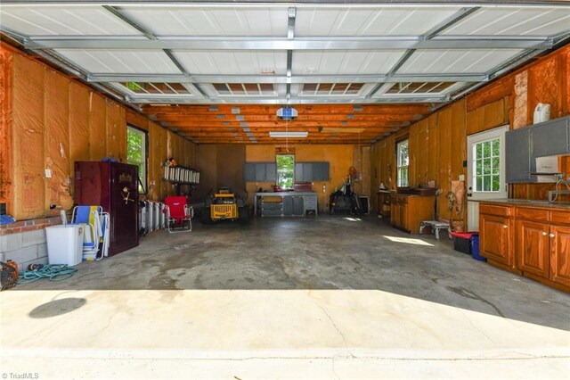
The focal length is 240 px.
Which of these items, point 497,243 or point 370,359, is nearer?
point 370,359

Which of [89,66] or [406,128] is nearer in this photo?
[89,66]

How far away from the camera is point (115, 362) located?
5.24 ft

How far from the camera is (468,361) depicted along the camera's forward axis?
1.59 m

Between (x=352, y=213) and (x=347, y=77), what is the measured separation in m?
7.05

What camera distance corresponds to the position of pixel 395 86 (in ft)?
14.5

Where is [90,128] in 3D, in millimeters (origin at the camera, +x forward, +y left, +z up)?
(4418, 3609, 1132)

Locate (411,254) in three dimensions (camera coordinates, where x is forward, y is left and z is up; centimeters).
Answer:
(403, -215, -109)

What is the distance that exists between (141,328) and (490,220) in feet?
14.8

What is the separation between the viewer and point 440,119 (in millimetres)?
5723

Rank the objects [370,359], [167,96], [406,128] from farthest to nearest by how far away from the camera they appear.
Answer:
1. [406,128]
2. [167,96]
3. [370,359]

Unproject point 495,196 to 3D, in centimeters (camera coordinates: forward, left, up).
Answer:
(426, -377, -12)

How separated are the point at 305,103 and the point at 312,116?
55.1 inches

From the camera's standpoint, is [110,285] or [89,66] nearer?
[110,285]

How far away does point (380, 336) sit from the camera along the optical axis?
185 cm

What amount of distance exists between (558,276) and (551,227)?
0.52 metres

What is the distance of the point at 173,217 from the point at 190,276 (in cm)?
370

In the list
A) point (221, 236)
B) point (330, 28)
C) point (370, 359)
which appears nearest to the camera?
point (370, 359)

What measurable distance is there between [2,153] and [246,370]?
13.2ft

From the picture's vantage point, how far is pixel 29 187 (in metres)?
3.34

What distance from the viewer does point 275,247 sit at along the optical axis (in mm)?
4555

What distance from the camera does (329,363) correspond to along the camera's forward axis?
5.18 feet

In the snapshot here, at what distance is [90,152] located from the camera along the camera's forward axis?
4438mm
